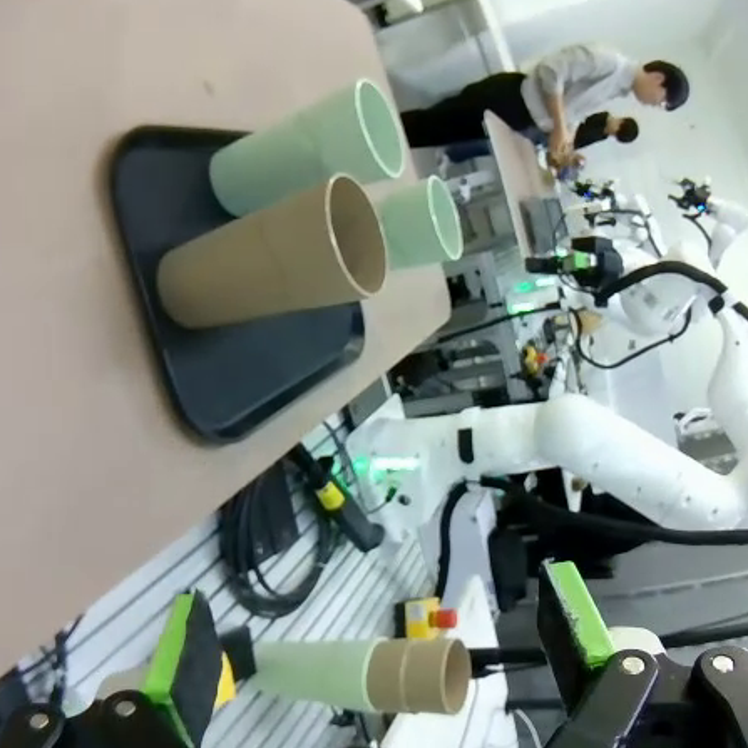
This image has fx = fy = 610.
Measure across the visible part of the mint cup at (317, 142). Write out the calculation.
Physical size: about 17.4 cm
Opposite edges: (209, 169), (399, 123)
Size in the image = sqrt((399 - 209)^2 + (169 - 123)^2) = 195 px
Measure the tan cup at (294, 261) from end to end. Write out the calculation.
Physical size: about 17.0 cm
Opposite edges: (170, 314), (379, 225)
Size in the image = sqrt((379 - 170)^2 + (314 - 225)^2) = 227 px
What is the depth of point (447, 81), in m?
4.27
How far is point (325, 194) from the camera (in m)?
0.37
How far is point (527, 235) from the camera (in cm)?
227.7
